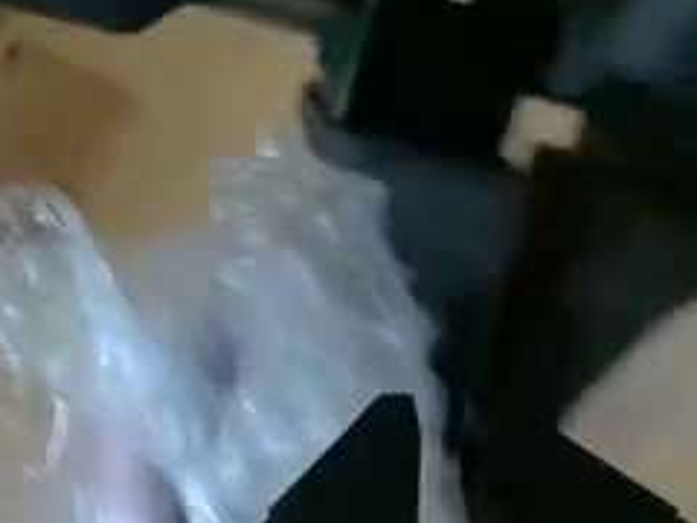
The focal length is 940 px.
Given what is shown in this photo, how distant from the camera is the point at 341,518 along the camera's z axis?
0.073 metres

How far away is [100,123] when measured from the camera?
11.37 inches

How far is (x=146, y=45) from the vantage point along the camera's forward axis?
0.308 m

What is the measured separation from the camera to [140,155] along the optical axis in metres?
0.288

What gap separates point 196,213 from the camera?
0.283 metres

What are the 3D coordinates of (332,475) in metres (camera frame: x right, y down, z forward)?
(-0.001, 0.018, 0.081)

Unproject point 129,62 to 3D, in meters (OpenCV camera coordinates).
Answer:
(-0.070, -0.064, 0.303)

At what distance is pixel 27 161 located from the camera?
274 mm

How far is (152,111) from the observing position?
29.7 centimetres

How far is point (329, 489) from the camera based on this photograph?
0.257 ft

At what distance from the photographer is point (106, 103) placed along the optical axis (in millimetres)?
293
